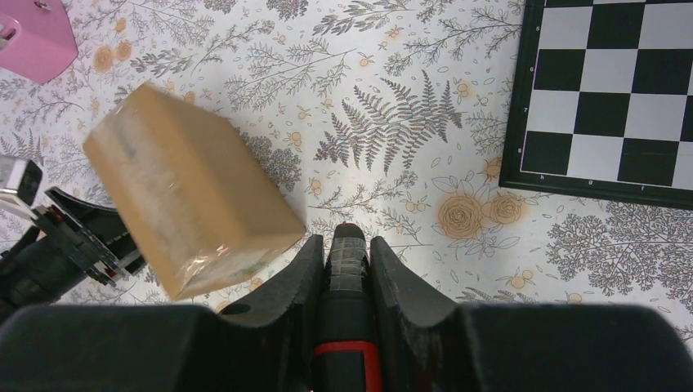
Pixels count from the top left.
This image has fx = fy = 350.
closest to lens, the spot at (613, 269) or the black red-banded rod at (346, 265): the black red-banded rod at (346, 265)
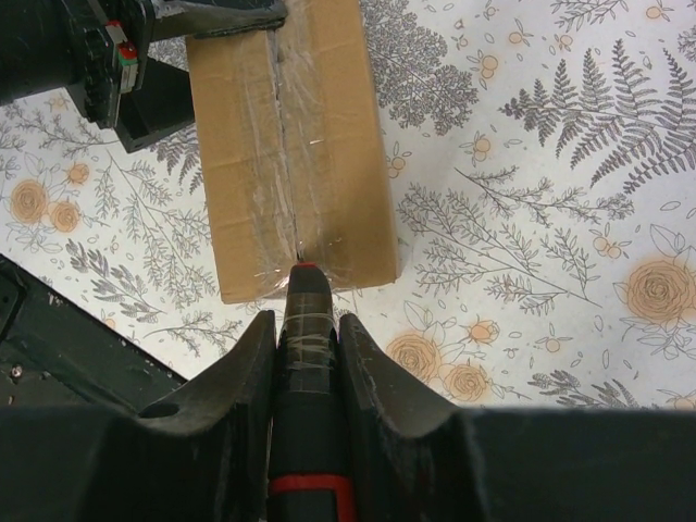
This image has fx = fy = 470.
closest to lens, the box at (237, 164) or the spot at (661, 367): the box at (237, 164)
